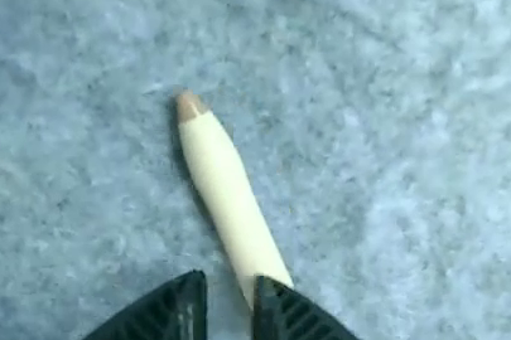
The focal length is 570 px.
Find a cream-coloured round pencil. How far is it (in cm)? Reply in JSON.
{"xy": [215, 163], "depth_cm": 11.9}
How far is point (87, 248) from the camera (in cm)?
12.7
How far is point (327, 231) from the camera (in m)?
0.130
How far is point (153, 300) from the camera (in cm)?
11.4
